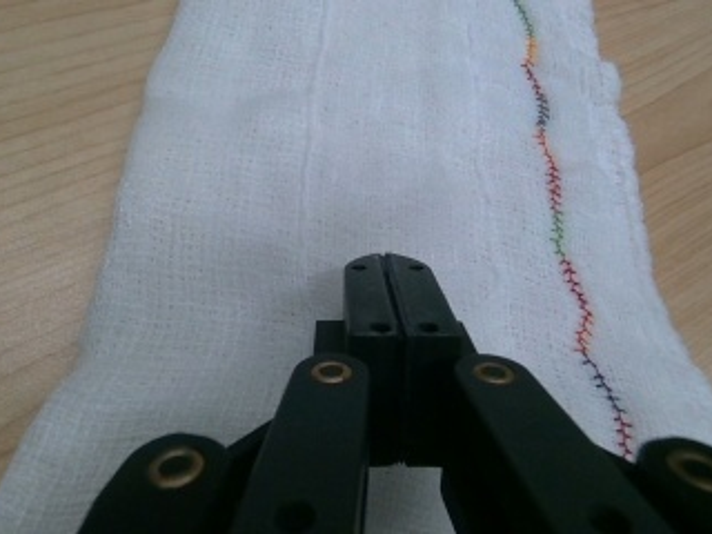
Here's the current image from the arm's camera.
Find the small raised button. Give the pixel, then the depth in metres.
I can't find the small raised button in this picture.
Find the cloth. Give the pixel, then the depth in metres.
column 310, row 167, 0.134 metres
